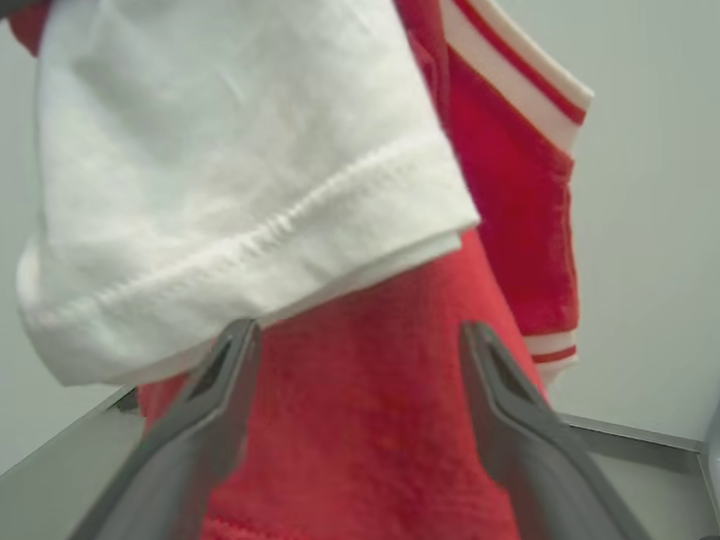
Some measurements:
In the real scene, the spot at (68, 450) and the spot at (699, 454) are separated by 100.3cm, point to point.
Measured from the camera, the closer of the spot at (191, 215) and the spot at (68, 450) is the spot at (191, 215).
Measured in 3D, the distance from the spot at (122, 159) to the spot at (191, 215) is 1.9cm.
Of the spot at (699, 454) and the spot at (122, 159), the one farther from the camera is the spot at (699, 454).
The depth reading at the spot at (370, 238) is 9.9cm.
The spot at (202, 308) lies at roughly 10.5cm from the camera.
